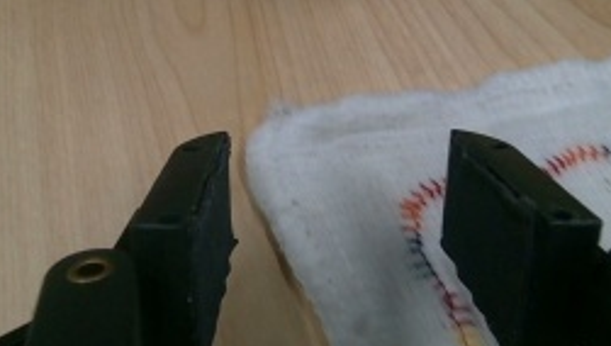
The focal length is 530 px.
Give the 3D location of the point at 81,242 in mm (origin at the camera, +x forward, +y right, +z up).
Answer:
(116, -49, -15)

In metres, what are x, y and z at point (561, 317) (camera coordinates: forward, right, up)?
(0.073, 0.034, -0.019)

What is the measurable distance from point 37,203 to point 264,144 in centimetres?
5.3

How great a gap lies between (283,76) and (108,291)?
0.286ft

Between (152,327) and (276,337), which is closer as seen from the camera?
(152,327)

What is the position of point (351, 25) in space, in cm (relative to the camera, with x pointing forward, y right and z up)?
(14.7, 1.3, 4.2)

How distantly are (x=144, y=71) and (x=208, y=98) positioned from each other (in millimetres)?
19

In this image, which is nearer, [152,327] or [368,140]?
[152,327]

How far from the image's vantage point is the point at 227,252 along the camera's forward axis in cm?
8.9

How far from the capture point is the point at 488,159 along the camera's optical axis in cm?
8.5

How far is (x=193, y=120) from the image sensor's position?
13.0cm

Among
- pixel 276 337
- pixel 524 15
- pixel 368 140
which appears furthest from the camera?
pixel 524 15

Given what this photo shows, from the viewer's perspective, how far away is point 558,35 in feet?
0.494

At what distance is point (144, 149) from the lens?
4.96 inches

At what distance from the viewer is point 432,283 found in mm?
118

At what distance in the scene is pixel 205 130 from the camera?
129 mm

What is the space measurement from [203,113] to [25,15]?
0.059 meters

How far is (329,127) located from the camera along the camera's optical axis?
13.2cm

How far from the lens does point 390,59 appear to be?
14.2 cm

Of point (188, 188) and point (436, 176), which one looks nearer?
point (188, 188)

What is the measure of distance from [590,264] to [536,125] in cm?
7.5

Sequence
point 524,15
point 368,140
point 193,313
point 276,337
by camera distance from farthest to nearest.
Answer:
point 524,15 → point 368,140 → point 276,337 → point 193,313

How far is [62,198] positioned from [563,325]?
102 mm
